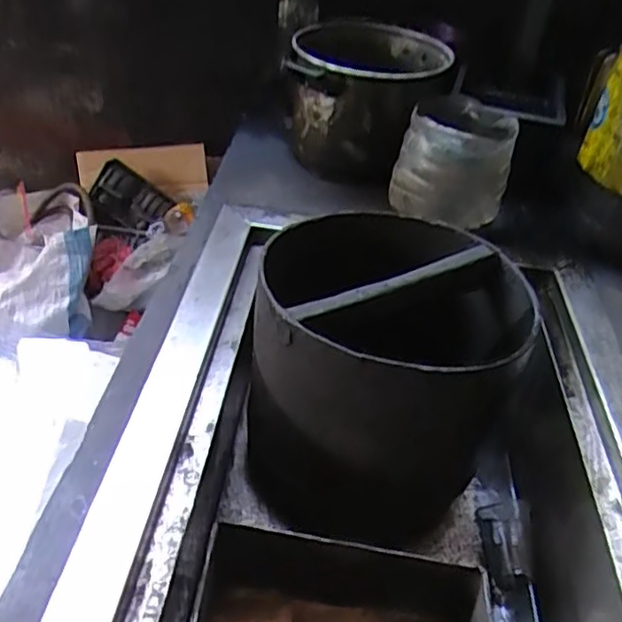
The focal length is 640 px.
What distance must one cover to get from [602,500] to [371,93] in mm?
595

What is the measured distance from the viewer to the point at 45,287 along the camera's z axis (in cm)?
137.4

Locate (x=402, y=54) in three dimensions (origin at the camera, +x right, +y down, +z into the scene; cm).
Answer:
(15.5, -43.4, 108.5)

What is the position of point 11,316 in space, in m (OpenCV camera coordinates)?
(-0.635, 0.012, 1.363)

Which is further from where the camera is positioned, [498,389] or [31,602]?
[498,389]

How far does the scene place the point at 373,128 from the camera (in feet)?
3.226

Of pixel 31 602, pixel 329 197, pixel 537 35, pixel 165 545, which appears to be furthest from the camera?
pixel 537 35

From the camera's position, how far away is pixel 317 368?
628 mm

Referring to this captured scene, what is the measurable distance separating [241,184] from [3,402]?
2.328 feet

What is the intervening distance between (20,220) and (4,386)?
474 millimetres

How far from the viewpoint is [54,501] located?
0.532 m

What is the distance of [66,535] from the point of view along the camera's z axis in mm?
517

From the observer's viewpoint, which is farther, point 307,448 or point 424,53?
point 424,53

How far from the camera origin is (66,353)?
49.28 inches

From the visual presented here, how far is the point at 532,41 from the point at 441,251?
2.281ft

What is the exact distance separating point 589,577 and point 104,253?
3.806ft

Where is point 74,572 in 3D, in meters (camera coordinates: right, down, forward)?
(-0.288, 0.319, 0.783)

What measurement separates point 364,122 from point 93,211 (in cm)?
77.3

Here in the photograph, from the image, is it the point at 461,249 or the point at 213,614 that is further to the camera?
the point at 461,249

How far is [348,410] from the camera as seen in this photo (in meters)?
0.641

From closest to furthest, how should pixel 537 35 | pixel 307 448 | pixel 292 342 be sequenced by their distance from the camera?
pixel 292 342 → pixel 307 448 → pixel 537 35

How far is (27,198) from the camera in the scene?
62.82 inches

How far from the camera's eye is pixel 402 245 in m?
0.784
